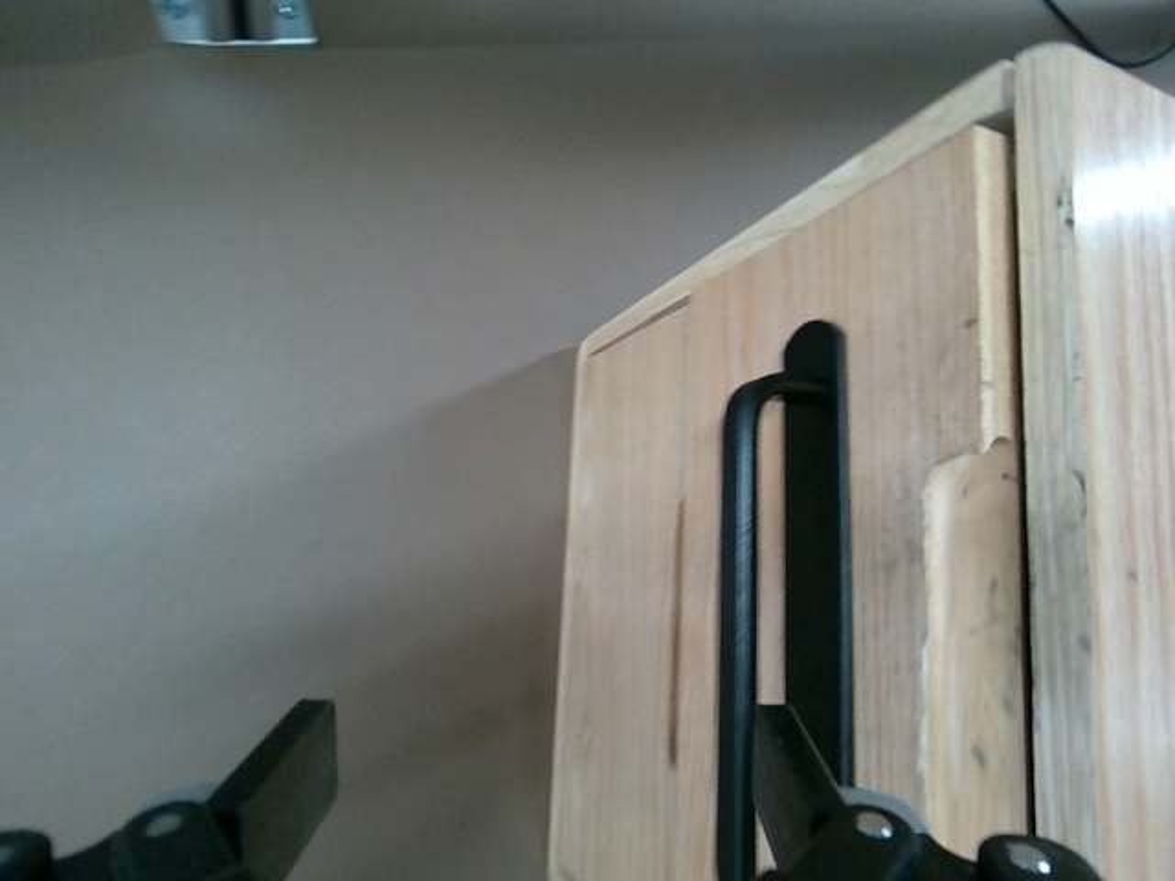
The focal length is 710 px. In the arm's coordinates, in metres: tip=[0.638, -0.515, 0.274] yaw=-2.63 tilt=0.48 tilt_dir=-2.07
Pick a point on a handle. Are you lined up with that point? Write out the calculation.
Handle: at (740, 606)
Going straight down, the gripper lands at: (381, 578)
Gap right in the image ≈ 0.066 m
Gap up in the image ≈ 0.010 m (as if seen from straight overhead; perspective puts the point's pixel below the landing spot)
Image right, in the arm's axes = (cos(yaw), sin(yaw)) = (cos(-2.63), sin(-2.63)) = (-0.872, -0.490)
Image up, in the arm's axes = (-sin(yaw), cos(yaw)) = (0.490, -0.872)
Move = gap right * image right + gap up * image up = 0.066 * (-0.872, -0.490) + 0.010 * (0.490, -0.872) = (-0.053, -0.041) m
Goal = tip + move = (0.638, -0.515) + (-0.053, -0.041) = (0.585, -0.556) m
Distance to move = sqrt((-0.053)^2 + (-0.041)^2) = 0.067 m
Lined up (within 0.02 m)? 0.067 >= 0.02, so no
